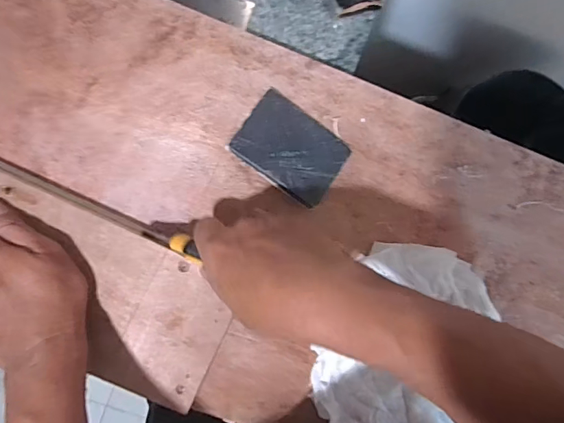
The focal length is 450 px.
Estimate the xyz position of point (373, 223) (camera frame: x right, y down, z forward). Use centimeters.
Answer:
(8.4, 1.0, 41.8)

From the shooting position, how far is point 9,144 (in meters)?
0.379

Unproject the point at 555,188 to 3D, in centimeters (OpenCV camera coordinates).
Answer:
(26.3, -2.2, 43.8)

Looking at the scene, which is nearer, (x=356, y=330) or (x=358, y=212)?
(x=356, y=330)

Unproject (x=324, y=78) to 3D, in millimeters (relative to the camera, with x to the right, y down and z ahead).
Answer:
(39, -122, 407)

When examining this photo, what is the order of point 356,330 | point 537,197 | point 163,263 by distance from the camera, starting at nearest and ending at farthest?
point 356,330, point 163,263, point 537,197

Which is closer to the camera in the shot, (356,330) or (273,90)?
(356,330)

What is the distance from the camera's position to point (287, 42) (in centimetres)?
42.2

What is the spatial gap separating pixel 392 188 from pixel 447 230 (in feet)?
0.214

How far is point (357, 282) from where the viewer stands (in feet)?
0.913

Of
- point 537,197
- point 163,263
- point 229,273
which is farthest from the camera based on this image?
point 537,197

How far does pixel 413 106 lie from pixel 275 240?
0.680 feet

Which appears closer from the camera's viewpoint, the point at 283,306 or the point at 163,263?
the point at 283,306

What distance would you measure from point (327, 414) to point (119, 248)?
23.4 centimetres

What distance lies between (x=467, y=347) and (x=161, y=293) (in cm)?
23.6

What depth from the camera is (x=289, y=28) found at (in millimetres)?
420

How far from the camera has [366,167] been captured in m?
0.416

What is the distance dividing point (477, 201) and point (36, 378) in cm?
39.2

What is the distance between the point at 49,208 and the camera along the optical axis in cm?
36.7

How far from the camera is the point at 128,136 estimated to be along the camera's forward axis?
39.2 cm

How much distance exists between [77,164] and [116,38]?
115 millimetres

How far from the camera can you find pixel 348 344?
0.269 meters

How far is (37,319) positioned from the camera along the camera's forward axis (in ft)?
1.074
